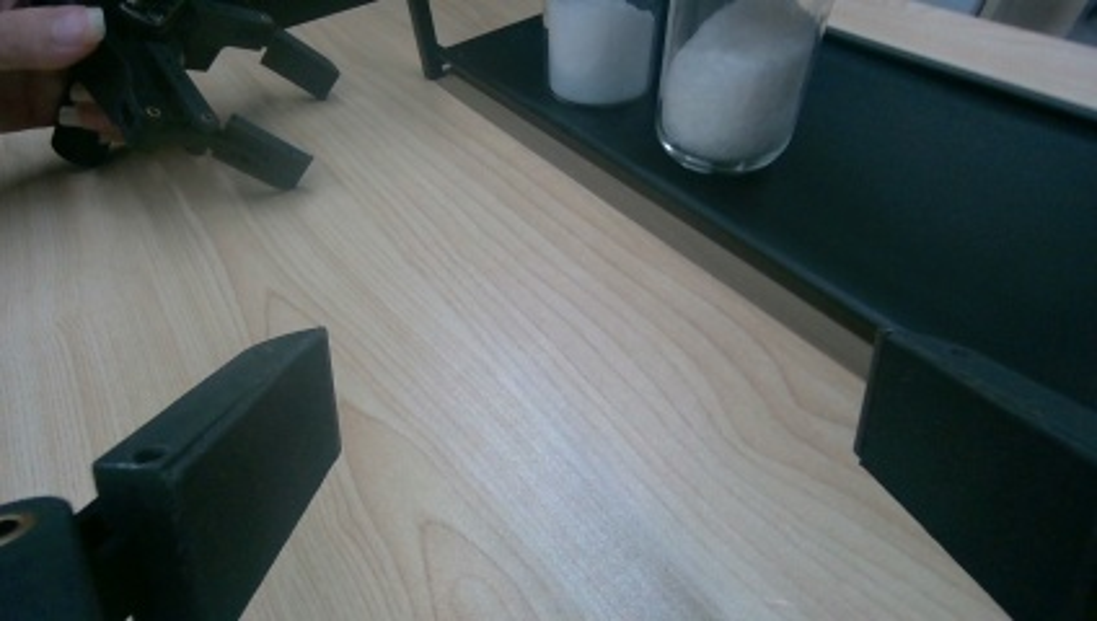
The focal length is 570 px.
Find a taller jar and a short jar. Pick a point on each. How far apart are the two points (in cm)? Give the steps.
Taller jar: at (738, 78), depth ≈ 21.8 cm
Short jar: at (596, 45), depth ≈ 26.6 cm
Difference in the image plane ≈ 6.2 cm
Depth difference = 26.6 - 21.8 = 4.8 cm
Total distance = √(difference in the image plane² + depth difference²) = √(6.2² + 4.8²) = 7.8 cm
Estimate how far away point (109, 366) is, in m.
0.206
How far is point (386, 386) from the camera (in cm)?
19.4
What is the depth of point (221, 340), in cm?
21.0
